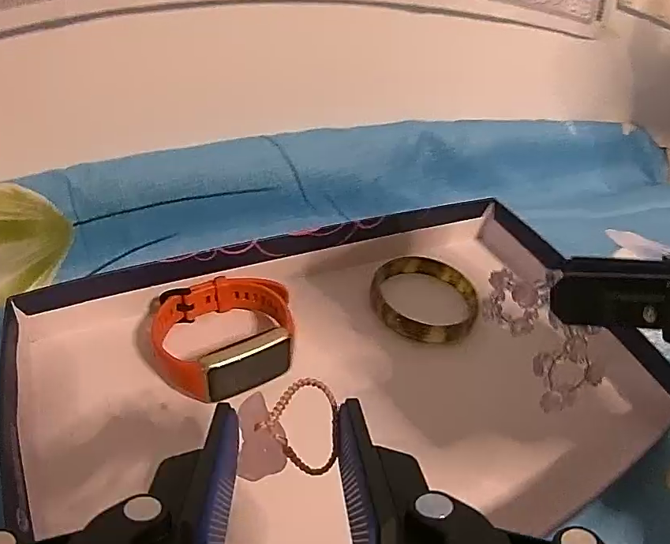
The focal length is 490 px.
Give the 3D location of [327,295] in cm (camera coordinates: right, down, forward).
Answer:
(-0.4, 1.2, 26.1)

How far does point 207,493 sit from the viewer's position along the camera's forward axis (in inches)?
3.26

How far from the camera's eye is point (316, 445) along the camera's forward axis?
0.628 ft

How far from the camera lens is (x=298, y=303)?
0.253m

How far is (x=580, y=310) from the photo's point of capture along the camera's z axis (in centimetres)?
16.0

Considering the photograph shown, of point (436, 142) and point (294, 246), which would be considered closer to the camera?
point (294, 246)

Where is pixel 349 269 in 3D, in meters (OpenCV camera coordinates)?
(0.008, -0.002, 0.279)

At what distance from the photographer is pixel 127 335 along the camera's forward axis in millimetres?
221

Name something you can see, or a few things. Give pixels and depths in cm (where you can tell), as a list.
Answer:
- thin pink bead bracelet [302,432]
- orange watch band [222,340]
- mottled bangle [427,299]
- dark-rimmed tray [8,416]: 15.1 cm

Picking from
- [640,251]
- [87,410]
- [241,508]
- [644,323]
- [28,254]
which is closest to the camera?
[644,323]

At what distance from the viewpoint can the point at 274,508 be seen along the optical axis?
0.167 meters

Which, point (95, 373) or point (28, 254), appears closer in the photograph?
point (95, 373)

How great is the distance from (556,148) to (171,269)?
38.3 cm

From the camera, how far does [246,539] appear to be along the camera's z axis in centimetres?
15.5

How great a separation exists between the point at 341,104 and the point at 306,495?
0.261 meters

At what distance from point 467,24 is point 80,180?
304 mm

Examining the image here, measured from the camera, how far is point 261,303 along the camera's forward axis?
0.790 feet

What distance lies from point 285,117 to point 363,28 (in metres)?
0.084
